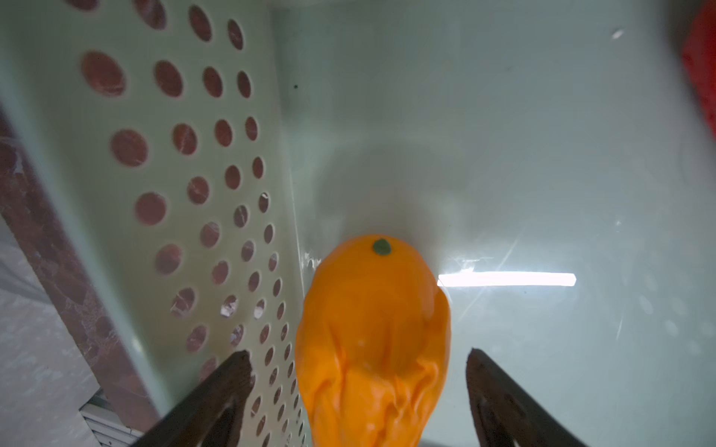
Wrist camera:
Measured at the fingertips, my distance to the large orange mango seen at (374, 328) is 0.02 metres.
